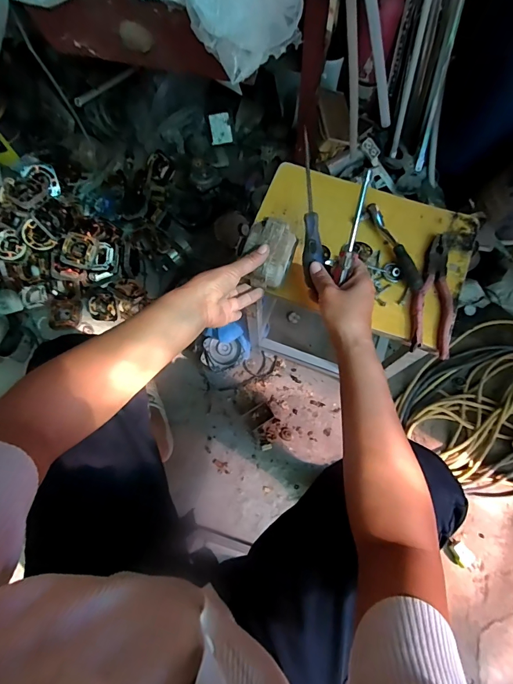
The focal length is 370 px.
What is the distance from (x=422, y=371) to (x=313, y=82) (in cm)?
72.1

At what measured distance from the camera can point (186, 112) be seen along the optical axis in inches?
43.53

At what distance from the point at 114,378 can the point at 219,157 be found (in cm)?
98.8

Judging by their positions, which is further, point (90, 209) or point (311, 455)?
point (90, 209)

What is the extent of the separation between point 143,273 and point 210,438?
48.4 cm

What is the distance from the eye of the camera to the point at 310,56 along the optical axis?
0.782 m

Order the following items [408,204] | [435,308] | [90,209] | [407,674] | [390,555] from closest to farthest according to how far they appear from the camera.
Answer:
1. [407,674]
2. [390,555]
3. [435,308]
4. [408,204]
5. [90,209]

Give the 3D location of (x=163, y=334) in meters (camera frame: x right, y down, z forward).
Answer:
(-0.099, -0.008, 0.399)

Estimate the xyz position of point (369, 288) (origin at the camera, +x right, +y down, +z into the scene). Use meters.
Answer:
(0.133, -0.062, 0.436)

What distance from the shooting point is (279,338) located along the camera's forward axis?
1.025 metres

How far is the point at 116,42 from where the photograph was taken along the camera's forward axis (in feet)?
1.753

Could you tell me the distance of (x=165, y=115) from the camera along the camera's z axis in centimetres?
110.1

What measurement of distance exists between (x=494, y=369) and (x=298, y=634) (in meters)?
0.823

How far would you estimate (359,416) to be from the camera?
398 millimetres

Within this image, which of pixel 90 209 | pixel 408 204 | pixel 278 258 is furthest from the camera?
pixel 90 209

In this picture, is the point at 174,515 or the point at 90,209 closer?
the point at 174,515

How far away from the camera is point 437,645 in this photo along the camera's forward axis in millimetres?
269

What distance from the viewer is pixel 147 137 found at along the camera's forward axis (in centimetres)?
111.8

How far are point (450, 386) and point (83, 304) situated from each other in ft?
3.212

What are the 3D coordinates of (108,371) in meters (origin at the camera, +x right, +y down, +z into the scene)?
(-0.142, 0.029, 0.357)

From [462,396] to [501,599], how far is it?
43.4cm

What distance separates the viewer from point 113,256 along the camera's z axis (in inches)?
37.76

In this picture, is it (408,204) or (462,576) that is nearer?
(408,204)
